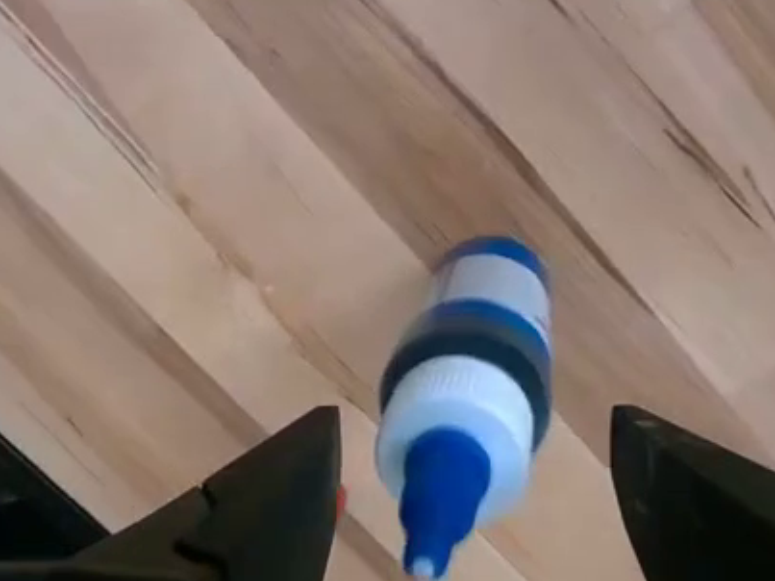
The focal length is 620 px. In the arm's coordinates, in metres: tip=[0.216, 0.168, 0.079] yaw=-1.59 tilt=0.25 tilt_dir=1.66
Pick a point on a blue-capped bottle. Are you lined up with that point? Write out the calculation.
Blue-capped bottle: pixel (466, 376)
Where the gripper would land: (481, 429)
Error right in the picture ≈ -0.004 m
Error up in the picture ≈ 0.007 m
Picture right, in the arm's axes = (cos(yaw), sin(yaw)) = (cos(-1.59), sin(-1.59)) = (-0.019, -1.000)
Picture up, in the arm's axes = (-sin(yaw), cos(yaw)) = (1.000, -0.019)
Move = error right · picture right + error up · picture up = -0.004 · (-0.019, -1.000) + 0.007 · (1.000, -0.019) = (0.007, 0.004) m
Target = tip + move = (0.216, 0.168) + (0.007, 0.004) = (0.223, 0.172) m
Distance to move = √(0.007² + 0.004²) = 0.008 m
Lined up (within 0.02 m)? 0.008 < 0.02, so yes
